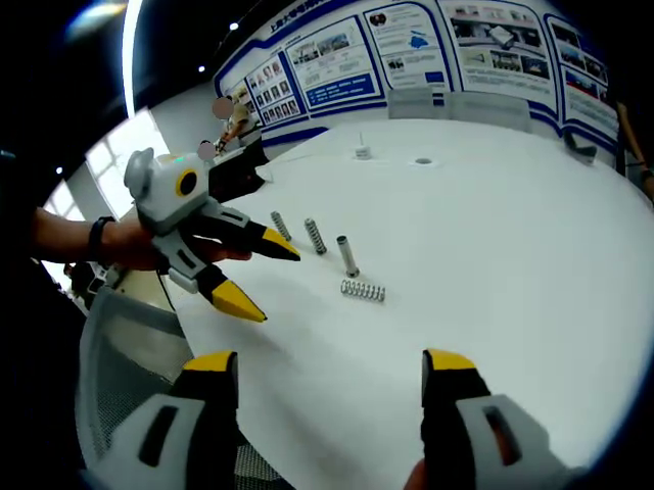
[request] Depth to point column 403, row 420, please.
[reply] 5.1 in.
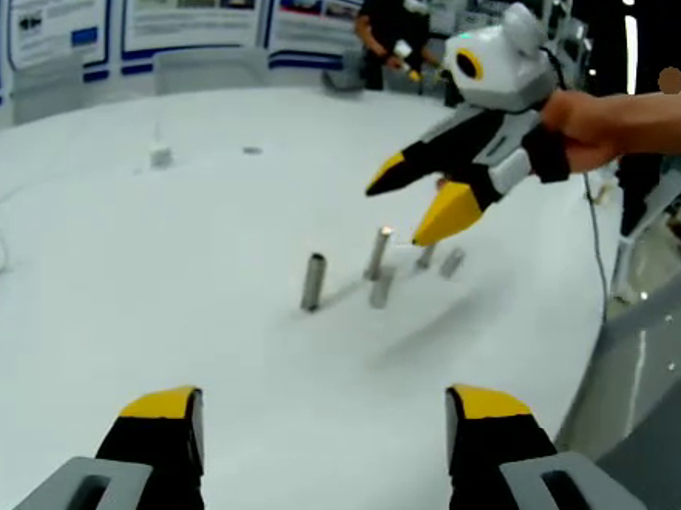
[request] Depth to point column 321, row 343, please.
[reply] 10.3 in.
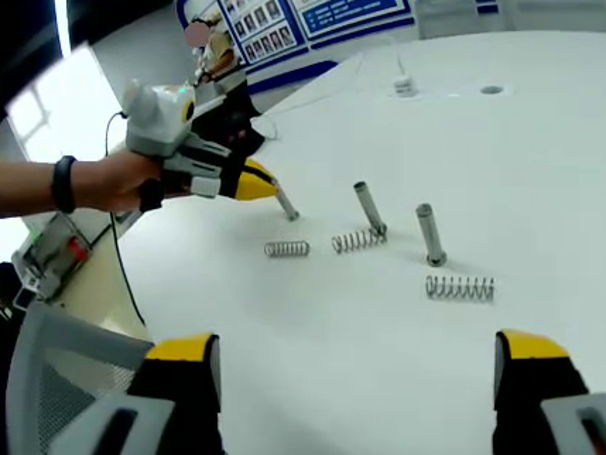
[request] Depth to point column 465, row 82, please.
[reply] 17.8 in.
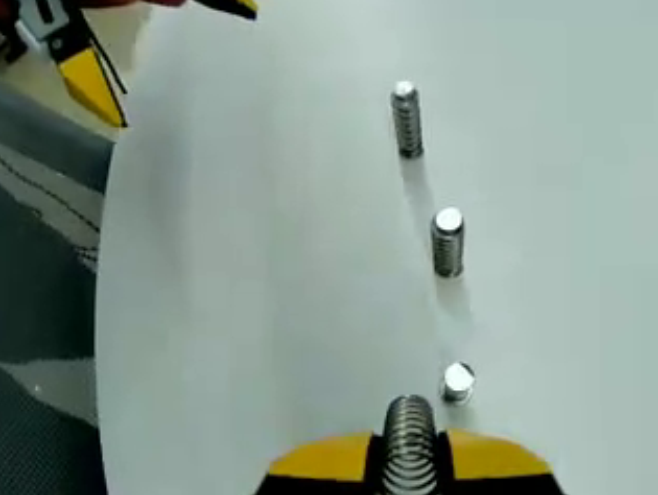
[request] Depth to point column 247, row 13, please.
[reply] 9.0 in.
